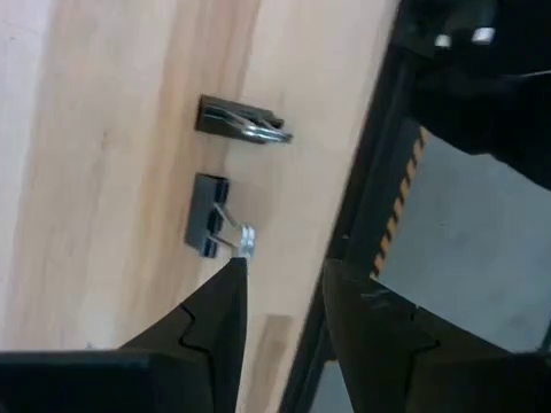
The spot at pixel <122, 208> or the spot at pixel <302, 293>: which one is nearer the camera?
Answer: the spot at pixel <122, 208>
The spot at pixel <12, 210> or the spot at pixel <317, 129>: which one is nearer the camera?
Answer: the spot at pixel <12, 210>
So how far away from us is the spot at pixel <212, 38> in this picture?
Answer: 6.3in
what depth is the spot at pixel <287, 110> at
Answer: 7.0in
